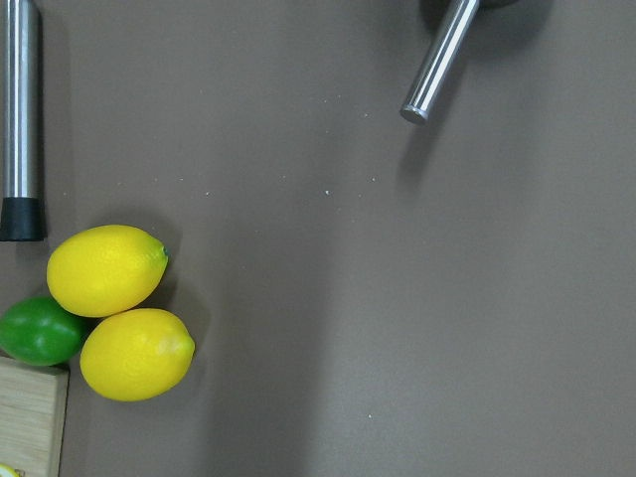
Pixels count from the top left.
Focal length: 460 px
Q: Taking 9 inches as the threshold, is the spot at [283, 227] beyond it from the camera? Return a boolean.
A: true
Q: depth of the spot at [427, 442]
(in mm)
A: about 348 millimeters
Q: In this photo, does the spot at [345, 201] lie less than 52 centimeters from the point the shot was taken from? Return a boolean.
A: true
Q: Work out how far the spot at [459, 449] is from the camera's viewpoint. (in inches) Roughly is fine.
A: about 14 inches
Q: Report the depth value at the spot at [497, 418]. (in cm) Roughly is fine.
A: about 34 centimeters
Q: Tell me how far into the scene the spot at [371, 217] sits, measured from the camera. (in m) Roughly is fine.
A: about 0.35 meters
